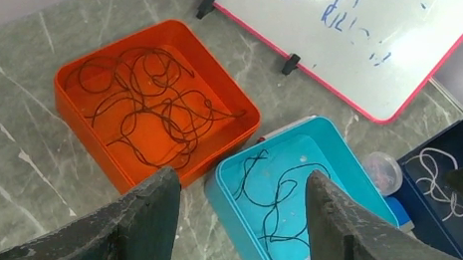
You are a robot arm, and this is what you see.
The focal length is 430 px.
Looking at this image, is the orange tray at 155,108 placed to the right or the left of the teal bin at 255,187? left
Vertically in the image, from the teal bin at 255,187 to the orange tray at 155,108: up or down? up
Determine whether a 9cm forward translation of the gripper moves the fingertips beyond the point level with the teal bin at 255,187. no
